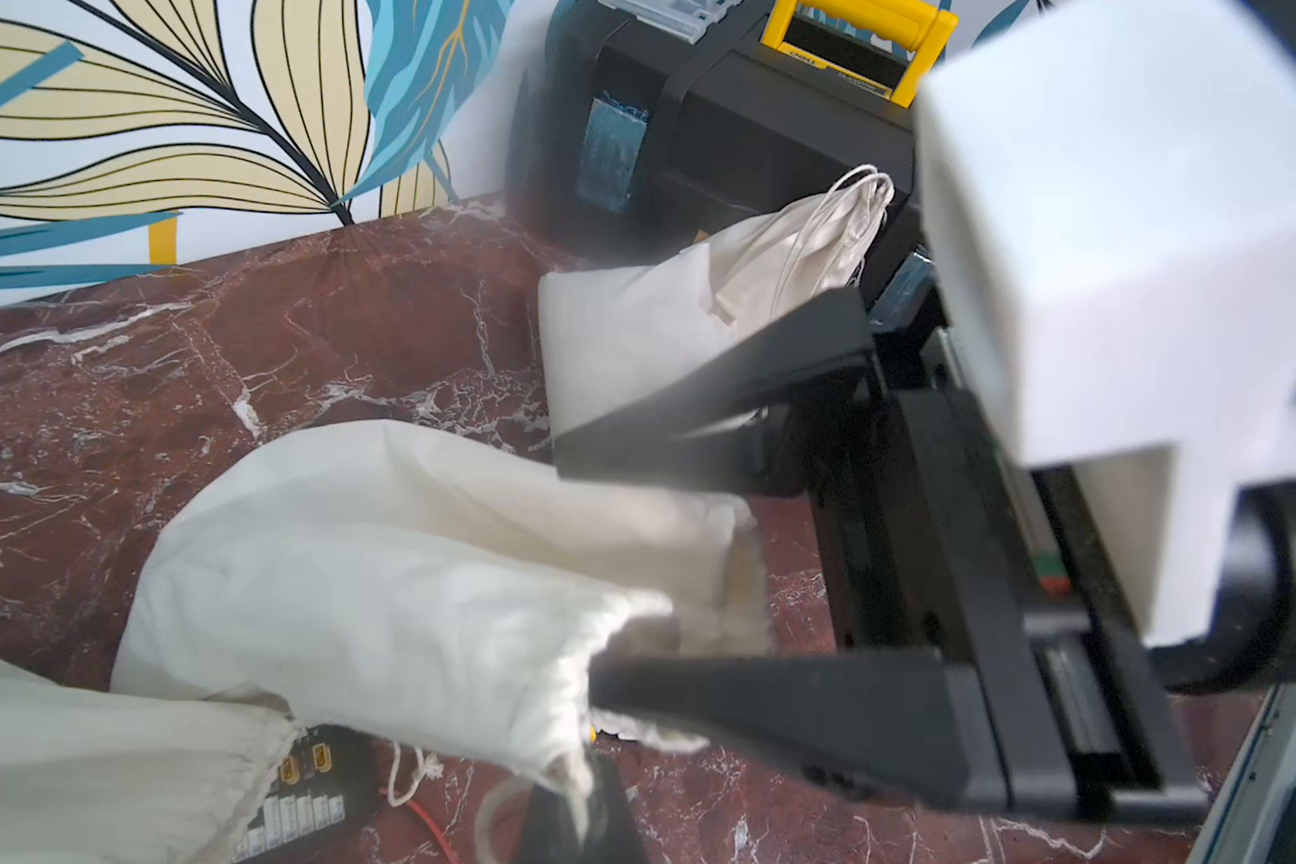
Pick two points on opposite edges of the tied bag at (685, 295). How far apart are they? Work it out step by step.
Physical size ≈ 24.2 cm
Edge pixels: (542, 359), (880, 209)
Size in pixels = √((880 - 542)² + (359 - 209)²) = 370 px
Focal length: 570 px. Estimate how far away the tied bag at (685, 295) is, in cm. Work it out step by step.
Depth = focal length × physical size / size in pixels = 570 × 24.2 / 370 = 37.3 cm
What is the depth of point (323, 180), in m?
0.490
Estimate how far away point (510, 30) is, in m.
0.502
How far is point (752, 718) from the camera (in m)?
0.104
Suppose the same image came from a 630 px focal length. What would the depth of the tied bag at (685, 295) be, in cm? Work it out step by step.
Depth = focal length × physical size / size in pixels = 630 × 24.2 / 370 = 41.2 cm
